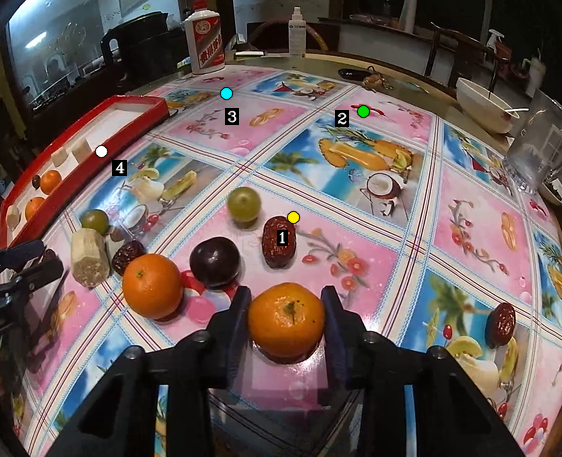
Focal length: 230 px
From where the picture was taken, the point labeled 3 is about 0.309 metres away.
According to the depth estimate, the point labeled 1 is 0.160 metres from the camera.
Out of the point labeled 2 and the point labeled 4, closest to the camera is the point labeled 4.
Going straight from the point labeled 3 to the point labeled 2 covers 0.204 metres.
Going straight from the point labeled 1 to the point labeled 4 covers 0.231 metres.
